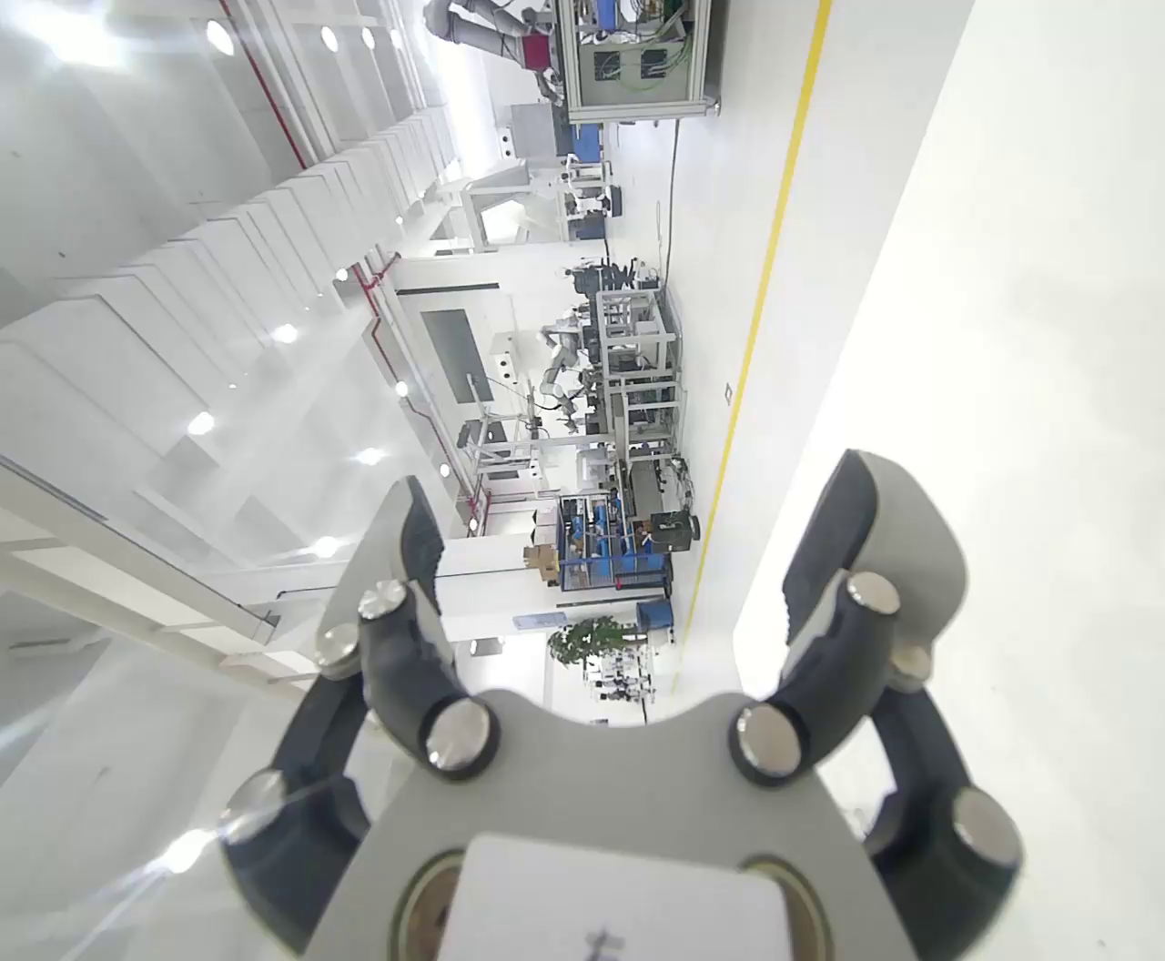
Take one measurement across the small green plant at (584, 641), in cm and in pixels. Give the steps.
True size ≈ 112.6 cm
Opposite edges: (551, 656), (623, 624)
Apparent size = sqrt((623 - 551)^2 + (656 - 624)^2) = 79 px
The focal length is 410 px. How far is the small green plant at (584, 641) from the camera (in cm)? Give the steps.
Depth = focal length * true size / apparent size = 410 * 112.6 / 79 = 584.4 cm
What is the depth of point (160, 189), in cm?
337.0
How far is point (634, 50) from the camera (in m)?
2.306
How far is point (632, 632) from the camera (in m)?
5.636
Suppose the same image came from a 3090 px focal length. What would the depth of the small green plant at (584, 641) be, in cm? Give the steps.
Depth = focal length * true size / apparent size = 3090 * 112.6 / 79 = 4404.2 cm
